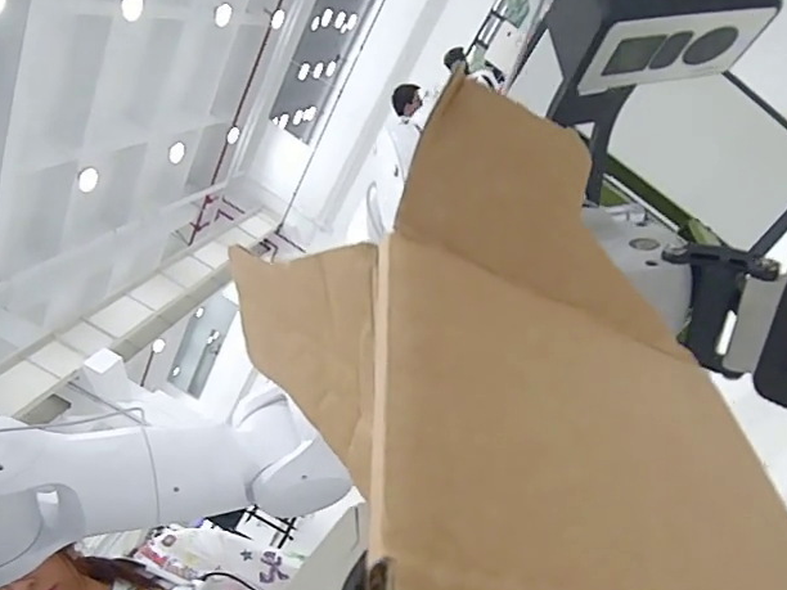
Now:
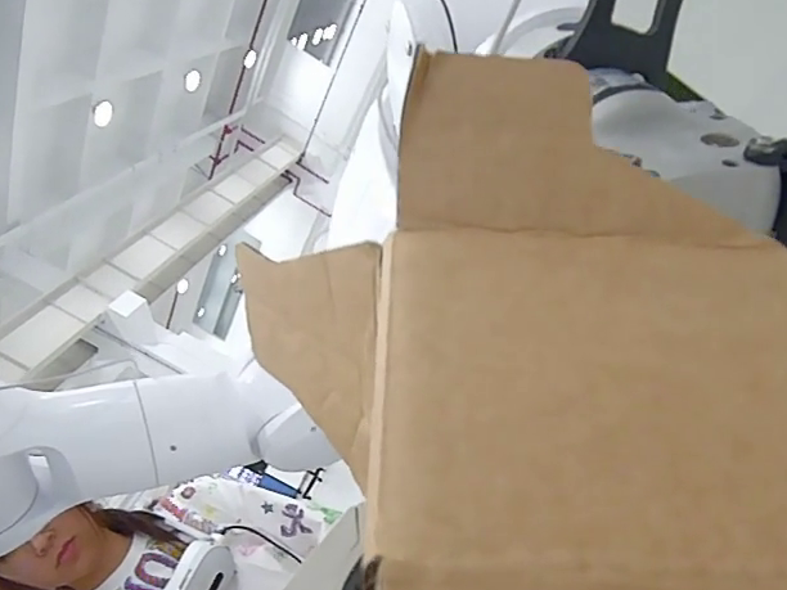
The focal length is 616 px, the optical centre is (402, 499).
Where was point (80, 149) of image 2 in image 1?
[63, 212]
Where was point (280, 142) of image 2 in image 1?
[260, 212]
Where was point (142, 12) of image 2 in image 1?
[130, 87]
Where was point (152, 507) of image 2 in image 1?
[133, 554]
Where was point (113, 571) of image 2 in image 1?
out of view
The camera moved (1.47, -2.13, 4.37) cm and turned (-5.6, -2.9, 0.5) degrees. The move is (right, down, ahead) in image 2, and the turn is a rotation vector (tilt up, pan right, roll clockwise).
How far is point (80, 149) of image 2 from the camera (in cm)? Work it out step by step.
Match in image 1: (63, 212)
Lens distortion: too large to triangulate
Estimated depth ~ 520.9 cm
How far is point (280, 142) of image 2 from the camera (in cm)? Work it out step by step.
Match in image 1: (260, 212)
Lens distortion: small
Corrected for the turn = (260, 212) rotated by (5.6, 2.9, -0.5) degrees = (283, 140)
Disparity in x = 283 - 280 = 3 px, too small to triangulate
Estimated depth ~ 684.5 cm
